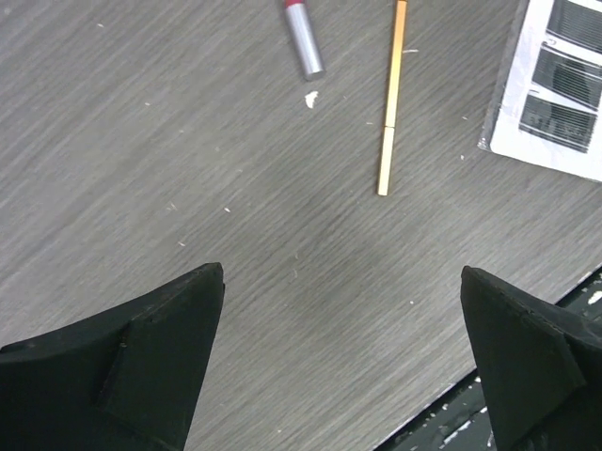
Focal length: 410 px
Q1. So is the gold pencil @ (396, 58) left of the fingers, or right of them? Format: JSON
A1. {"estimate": "right"}

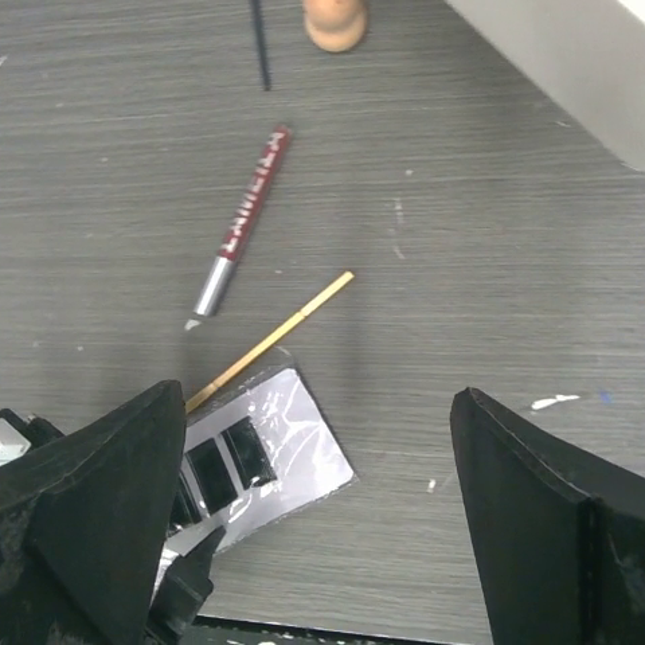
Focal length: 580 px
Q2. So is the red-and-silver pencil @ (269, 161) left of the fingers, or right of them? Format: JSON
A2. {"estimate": "left"}

